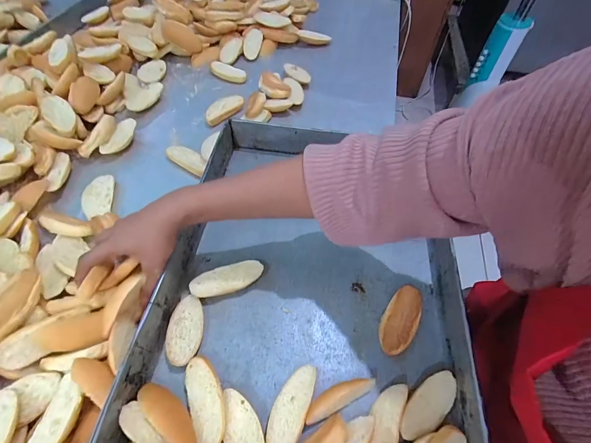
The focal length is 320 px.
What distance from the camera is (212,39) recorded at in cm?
82.5

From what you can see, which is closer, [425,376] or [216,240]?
[425,376]

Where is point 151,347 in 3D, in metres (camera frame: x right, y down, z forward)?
(-0.168, 0.147, 0.379)

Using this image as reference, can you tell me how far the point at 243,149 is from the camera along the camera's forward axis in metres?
0.617

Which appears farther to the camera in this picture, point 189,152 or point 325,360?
point 189,152

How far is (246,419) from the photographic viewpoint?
0.348m

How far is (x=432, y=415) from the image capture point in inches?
14.12

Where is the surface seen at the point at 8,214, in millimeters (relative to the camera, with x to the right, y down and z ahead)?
(-415, -11, 468)

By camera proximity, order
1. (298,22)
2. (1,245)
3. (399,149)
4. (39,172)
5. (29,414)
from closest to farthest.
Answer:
(399,149)
(29,414)
(1,245)
(39,172)
(298,22)

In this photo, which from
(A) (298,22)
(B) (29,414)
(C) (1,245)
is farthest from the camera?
(A) (298,22)

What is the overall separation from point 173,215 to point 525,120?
324 millimetres

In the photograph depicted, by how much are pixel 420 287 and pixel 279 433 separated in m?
0.262

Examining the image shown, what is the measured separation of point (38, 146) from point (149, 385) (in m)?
0.485

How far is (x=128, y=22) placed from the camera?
0.906 metres

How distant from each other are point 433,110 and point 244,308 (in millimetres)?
1592

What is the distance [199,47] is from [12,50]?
15.11 inches

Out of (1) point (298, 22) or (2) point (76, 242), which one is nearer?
(2) point (76, 242)

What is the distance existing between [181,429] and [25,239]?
0.354 metres

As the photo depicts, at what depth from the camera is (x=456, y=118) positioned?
286mm

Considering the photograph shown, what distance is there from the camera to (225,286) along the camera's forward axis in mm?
433

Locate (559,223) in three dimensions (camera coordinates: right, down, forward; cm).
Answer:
(19.1, 0.2, 23.5)

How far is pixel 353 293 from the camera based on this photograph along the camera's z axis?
0.456 meters

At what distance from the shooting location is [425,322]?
1.438ft
